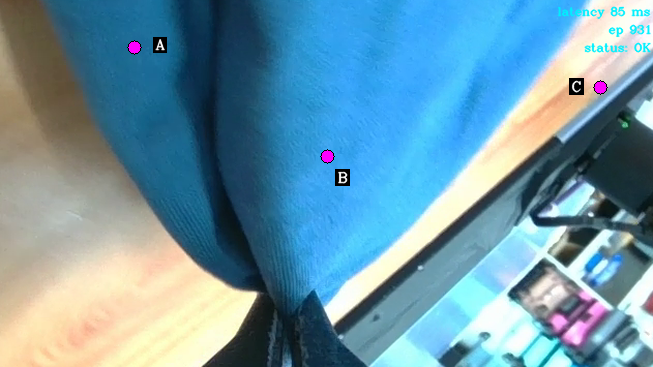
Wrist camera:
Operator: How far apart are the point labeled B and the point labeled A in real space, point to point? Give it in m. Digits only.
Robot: 0.047
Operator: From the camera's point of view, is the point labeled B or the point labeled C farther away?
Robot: point labeled C
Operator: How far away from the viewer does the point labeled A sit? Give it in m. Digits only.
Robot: 0.100
